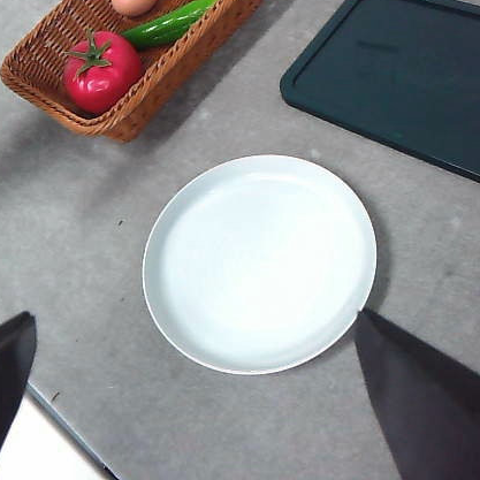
> For a straight-on approach to the tomato, what lateral and vertical repositioning does the gripper need first?
(A) left 8.6 cm / up 1.6 cm (B) right 8.6 cm / up 1.6 cm
A
> Compared with the jaws, is the dark tray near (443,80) on the left or the right?
(A) right (B) left
A
> How far is the dark tray from the tool's pointing line, up or down, in the wrist camera image? Give it in cm.
up 0.9 cm
